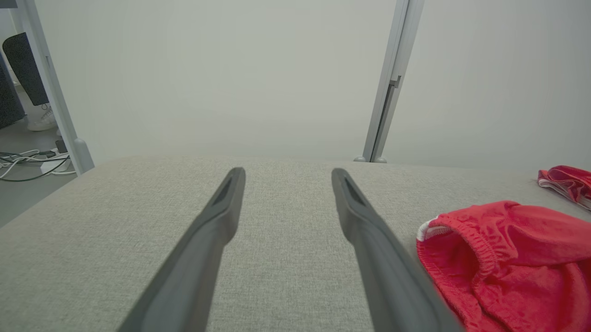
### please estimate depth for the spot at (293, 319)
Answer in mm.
181 millimetres

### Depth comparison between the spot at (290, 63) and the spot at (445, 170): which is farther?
the spot at (290, 63)

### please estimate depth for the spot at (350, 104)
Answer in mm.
668 millimetres

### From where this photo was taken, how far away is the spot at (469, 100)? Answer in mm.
653 millimetres

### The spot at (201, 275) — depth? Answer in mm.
62 millimetres

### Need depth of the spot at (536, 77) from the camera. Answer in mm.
613 millimetres

